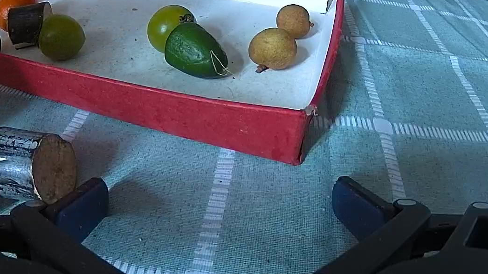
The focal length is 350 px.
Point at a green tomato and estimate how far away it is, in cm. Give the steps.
Pixel: (166, 26)
Edge pixels: (149, 43), (181, 6)
Apparent span = √((181 - 149)² + (43 - 6)²) = 49 px
Actual span ≈ 3.3 cm
Distance = focal length × actual span / apparent span = 350 × 3.3 / 49 = 23.6 cm
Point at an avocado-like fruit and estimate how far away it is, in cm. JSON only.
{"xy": [194, 51], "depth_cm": 20.7}
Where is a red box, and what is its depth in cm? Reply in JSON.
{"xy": [149, 109], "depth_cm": 17.0}
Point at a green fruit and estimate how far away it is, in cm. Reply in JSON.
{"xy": [61, 36], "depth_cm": 22.3}
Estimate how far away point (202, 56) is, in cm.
20.6
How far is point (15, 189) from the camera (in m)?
0.13
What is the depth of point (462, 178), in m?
0.15
